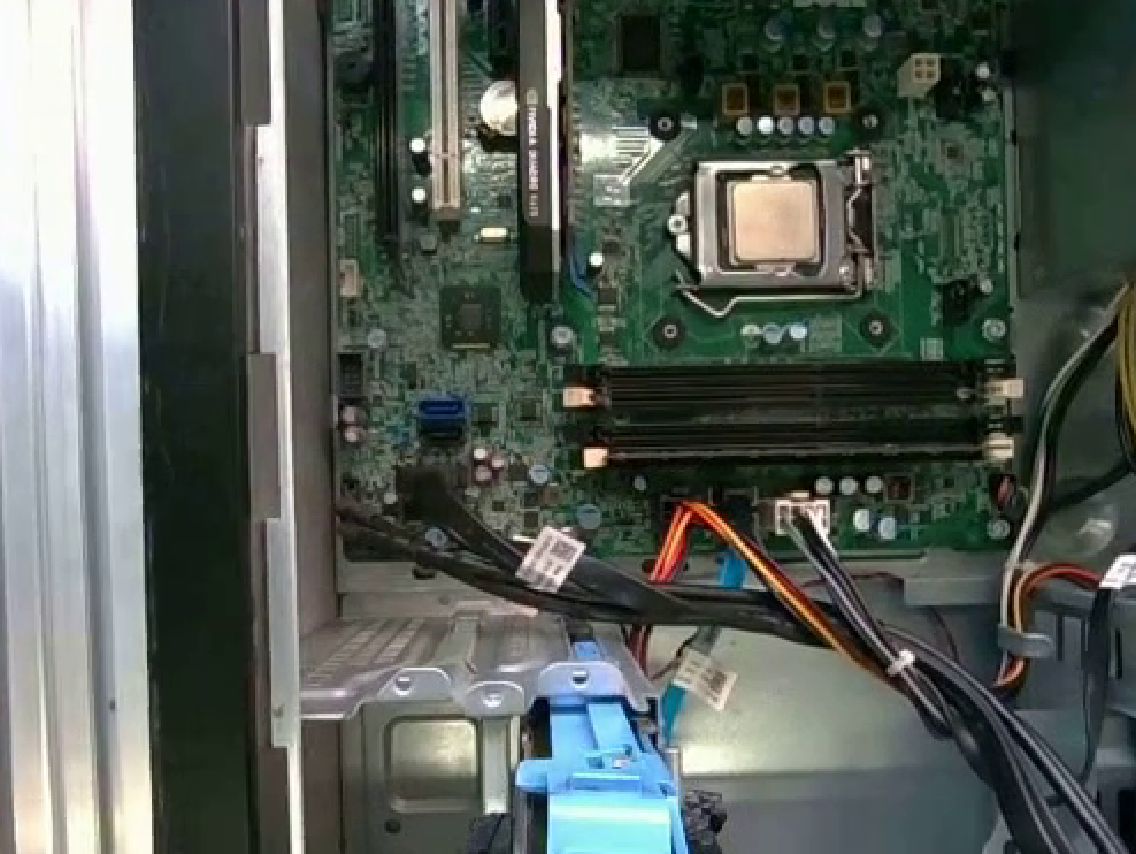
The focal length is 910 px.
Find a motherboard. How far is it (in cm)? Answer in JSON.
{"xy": [672, 185], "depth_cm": 32.5}
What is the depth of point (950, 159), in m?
0.327
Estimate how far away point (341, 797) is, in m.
0.333
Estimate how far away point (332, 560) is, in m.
0.318
